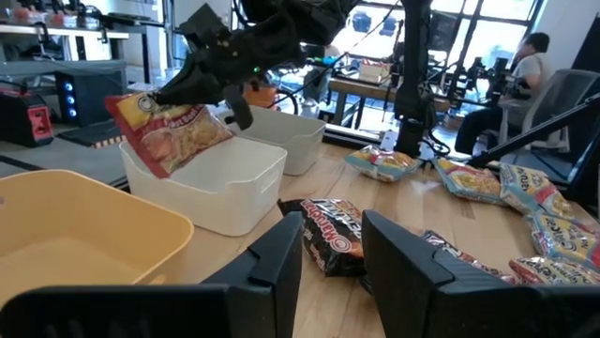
Distance of the dark packet near (327, 234) from the lens?

About 335 millimeters from the camera.

To point directly at the dark packet near (327, 234), which way does the arm need to shift in the wrist camera view, upward or downward?

That's a move down.

